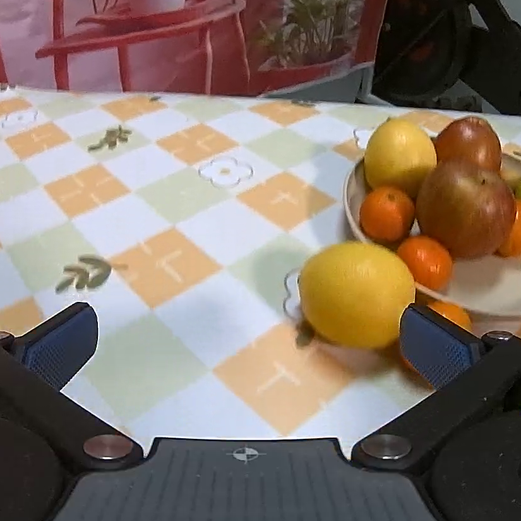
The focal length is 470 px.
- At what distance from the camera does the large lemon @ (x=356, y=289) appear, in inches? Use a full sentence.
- Measured from the camera, the large lemon @ (x=356, y=289) is 9 inches away.
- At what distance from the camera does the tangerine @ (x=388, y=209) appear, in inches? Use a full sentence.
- Measured from the camera, the tangerine @ (x=388, y=209) is 12 inches away.
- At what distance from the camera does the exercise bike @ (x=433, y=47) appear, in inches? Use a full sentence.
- Measured from the camera, the exercise bike @ (x=433, y=47) is 50 inches away.
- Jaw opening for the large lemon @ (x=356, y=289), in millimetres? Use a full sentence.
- To grasp the large lemon @ (x=356, y=289), the gripper must open about 60 millimetres.
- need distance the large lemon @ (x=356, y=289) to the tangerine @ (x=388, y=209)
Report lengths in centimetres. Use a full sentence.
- A string stretched from the large lemon @ (x=356, y=289) to the tangerine @ (x=388, y=209) would measure 9 centimetres.
